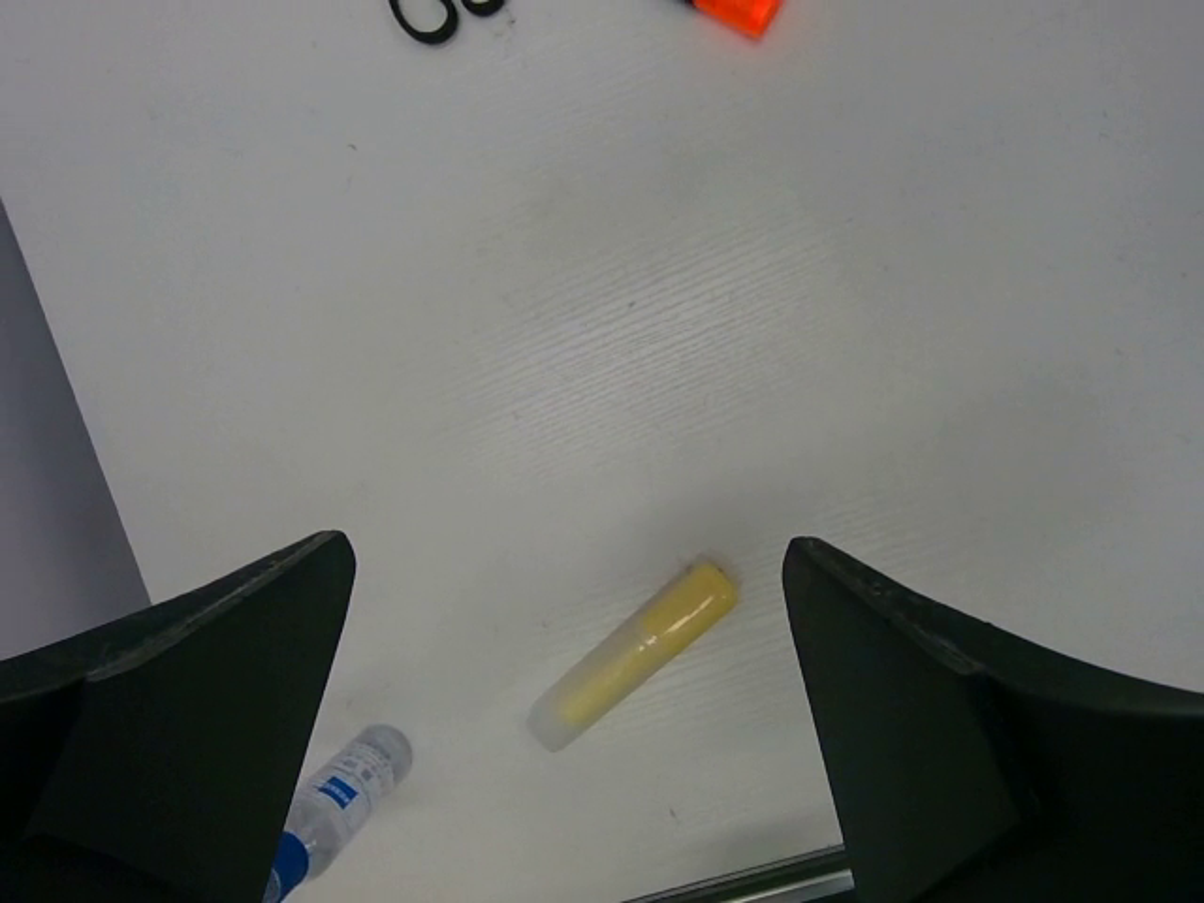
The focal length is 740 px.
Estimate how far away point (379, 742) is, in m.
0.359
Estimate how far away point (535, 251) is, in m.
0.344
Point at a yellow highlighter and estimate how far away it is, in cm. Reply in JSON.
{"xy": [631, 653], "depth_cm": 33.6}
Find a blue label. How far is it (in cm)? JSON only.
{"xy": [339, 798], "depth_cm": 30.9}
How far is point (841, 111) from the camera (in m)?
0.318
